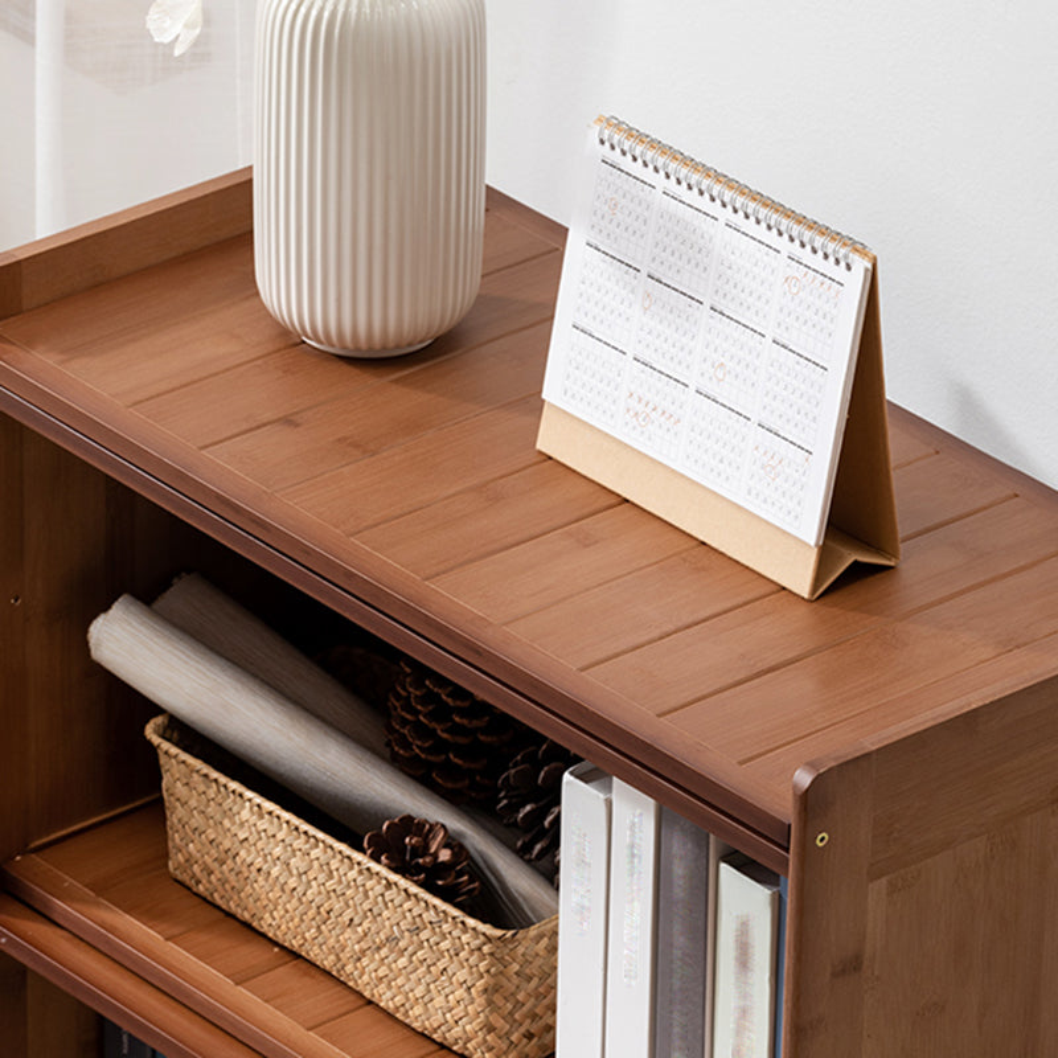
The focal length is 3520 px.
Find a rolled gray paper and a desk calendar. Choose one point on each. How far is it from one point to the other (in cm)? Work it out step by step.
Rolled gray paper: pixel (295, 746), depth ≈ 199.8 cm
Desk calendar: pixel (717, 360), depth ≈ 177.4 cm
Gap in the image plane ≈ 30.8 cm
Depth gap = 199.8 - 177.4 = 22.4 cm
Straight-line distance = sqrt(gap in the image plane^2 + depth gap^2) = sqrt(30.8^2 + 22.4^2) = 38.1 cm
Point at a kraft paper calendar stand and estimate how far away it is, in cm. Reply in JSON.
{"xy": [743, 527], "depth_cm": 176.9}
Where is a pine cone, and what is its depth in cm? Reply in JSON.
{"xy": [448, 735], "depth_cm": 195.8}
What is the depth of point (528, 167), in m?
2.176
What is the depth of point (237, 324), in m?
1.986
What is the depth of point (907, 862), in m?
1.614
